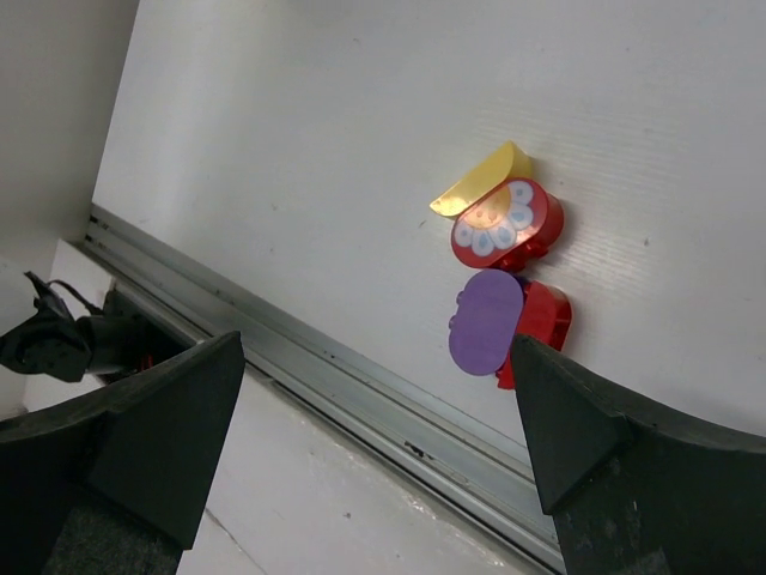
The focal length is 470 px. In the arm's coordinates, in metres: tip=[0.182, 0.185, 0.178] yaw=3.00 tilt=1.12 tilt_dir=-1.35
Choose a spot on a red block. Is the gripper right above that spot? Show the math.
Red block: pixel (545, 316)
Spot straight below the gripper: (549, 345)
Gap right in the image: about 0.008 m
Gap up in the image: about 0.014 m
Image right, in the arm's axes = (cos(yaw), sin(yaw)) = (cos(3.00), sin(3.00)) = (-0.990, 0.141)
Image up, in the arm's axes = (-sin(yaw), cos(yaw)) = (-0.141, -0.990)
Move = gap right * image right + gap up * image up = 0.008 * (-0.990, 0.141) + 0.014 * (-0.141, -0.990) = (-0.010, -0.013) m
New position = tip + move = (0.182, 0.185) + (-0.010, -0.013) = (0.172, 0.172) m
Length of the move = sqrt((-0.010)^2 + (-0.013)^2) = 0.016 m
Lined up (within 0.02 m)? 0.016 < 0.02, so yes
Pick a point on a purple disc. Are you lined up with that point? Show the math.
Purple disc: pixel (485, 321)
Spot straight below the gripper: (549, 345)
Gap right in the image: about -0.026 m
Gap up in the image: about 0.013 m
Image right, in the arm's axes = (cos(yaw), sin(yaw)) = (cos(3.00), sin(3.00)) = (-0.990, 0.141)
Image up, in the arm's axes = (-sin(yaw), cos(yaw)) = (-0.141, -0.990)
Move = gap right * image right + gap up * image up = -0.026 * (-0.990, 0.141) + 0.013 * (-0.141, -0.990) = (0.024, -0.017) m
New position = tip + move = (0.182, 0.185) + (0.024, -0.017) = (0.206, 0.168) m
Length of the move = sqrt(0.024^2 + (-0.017)^2) = 0.029 m
Lined up (within 0.02 m)? 0.029 >= 0.02, so no
